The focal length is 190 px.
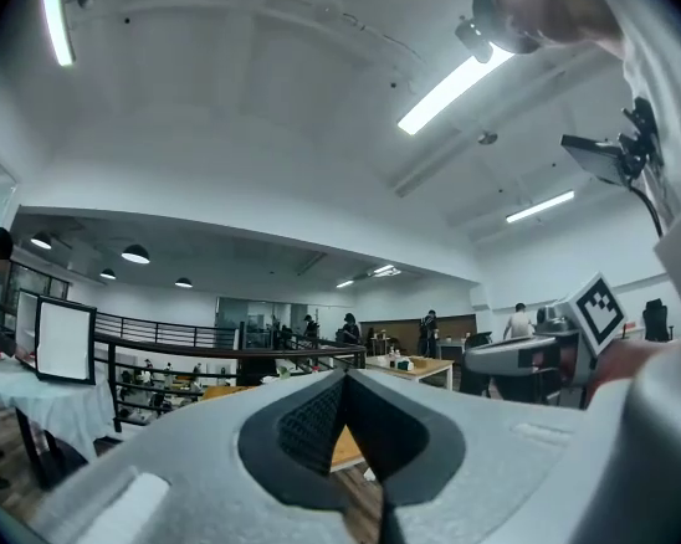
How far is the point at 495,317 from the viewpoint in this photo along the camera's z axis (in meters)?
3.76

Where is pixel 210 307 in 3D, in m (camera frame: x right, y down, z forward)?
(-4.528, 1.201, 5.770)

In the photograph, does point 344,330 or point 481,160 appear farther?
point 344,330

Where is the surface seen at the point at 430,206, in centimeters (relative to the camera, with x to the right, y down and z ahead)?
(185.7, -137.1, 356.1)

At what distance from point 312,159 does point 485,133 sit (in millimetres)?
2112

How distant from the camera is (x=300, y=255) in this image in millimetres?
6242

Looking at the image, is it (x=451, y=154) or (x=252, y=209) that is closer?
(x=252, y=209)

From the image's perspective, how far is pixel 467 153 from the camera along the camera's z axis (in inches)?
87.76

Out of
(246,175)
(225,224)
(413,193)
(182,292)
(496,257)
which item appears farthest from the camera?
(182,292)

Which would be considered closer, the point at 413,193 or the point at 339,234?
the point at 339,234

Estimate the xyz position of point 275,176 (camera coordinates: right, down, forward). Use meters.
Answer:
(-0.798, -1.163, 2.109)

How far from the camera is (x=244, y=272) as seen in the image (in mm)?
6219

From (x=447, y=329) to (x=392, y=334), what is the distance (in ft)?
6.80

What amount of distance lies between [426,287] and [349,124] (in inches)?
196.89

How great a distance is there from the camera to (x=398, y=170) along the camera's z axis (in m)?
2.84

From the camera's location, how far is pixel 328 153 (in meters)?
2.57

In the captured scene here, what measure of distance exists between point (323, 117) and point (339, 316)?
5972 mm

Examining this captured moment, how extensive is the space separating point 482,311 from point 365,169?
4282 mm

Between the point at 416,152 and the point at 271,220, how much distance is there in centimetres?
230.9

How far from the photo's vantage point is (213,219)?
1.64 metres

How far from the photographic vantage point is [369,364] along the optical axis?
2.23 metres

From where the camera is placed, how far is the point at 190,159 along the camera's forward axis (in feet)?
5.40

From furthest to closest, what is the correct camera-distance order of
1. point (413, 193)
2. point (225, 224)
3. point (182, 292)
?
point (182, 292) → point (413, 193) → point (225, 224)
